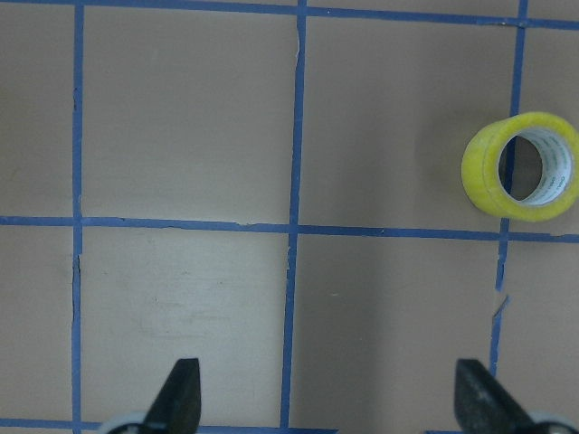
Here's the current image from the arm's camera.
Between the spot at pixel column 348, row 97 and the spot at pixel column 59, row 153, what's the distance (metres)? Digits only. 0.326
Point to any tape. column 479, row 166
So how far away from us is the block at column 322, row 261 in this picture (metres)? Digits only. Not in view
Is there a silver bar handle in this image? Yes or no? No
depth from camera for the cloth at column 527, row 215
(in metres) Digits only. No cloth in this image
